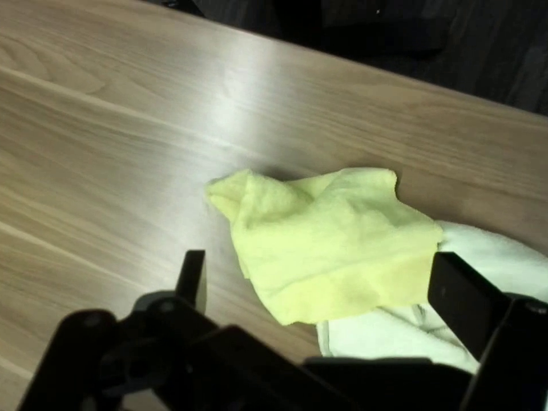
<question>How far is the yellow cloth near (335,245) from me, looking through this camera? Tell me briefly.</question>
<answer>The yellow cloth near (335,245) is at a depth of 32.7cm.</answer>
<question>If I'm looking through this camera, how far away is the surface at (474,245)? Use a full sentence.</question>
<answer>From the viewpoint of this photo, the surface at (474,245) is 37.1cm away.</answer>
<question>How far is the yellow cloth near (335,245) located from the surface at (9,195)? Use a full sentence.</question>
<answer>The vector from the yellow cloth near (335,245) to the surface at (9,195) has a length of 38.0cm.</answer>
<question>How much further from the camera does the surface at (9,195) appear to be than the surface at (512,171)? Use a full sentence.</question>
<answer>From the camera, the surface at (9,195) is more distant than the surface at (512,171) by 7.8cm.</answer>
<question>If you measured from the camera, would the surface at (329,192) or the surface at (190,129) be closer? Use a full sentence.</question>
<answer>Comparing the surface at (329,192) with the surface at (190,129), the nearer to the camera is the surface at (329,192).</answer>
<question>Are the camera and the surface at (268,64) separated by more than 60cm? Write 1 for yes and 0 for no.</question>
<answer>0</answer>
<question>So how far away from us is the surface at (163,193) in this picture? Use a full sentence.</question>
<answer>From where the picture was taken, the surface at (163,193) is about 43.4cm away.</answer>
